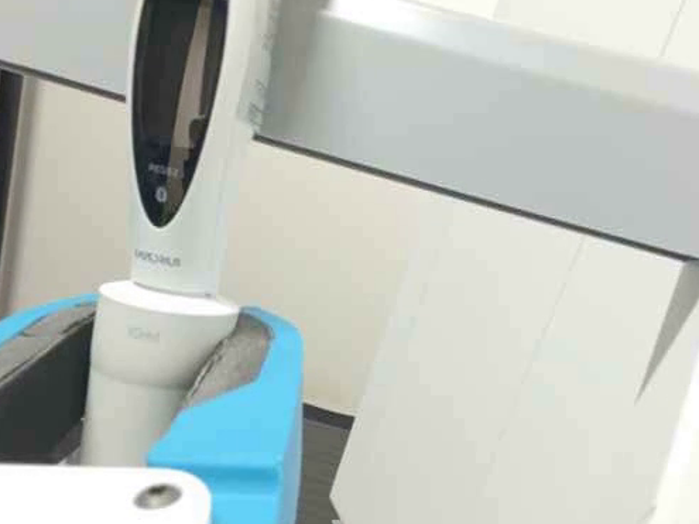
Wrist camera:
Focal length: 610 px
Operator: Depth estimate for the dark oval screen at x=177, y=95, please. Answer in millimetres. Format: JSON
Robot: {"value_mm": 113}
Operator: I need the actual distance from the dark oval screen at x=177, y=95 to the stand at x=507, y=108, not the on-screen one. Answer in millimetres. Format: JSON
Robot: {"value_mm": 98}
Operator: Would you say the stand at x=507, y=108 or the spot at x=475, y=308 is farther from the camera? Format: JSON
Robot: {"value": "spot at x=475, y=308"}
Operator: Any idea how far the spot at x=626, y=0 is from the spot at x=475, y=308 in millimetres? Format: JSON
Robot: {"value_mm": 183}
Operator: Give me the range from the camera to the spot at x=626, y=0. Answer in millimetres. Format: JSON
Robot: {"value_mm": 307}
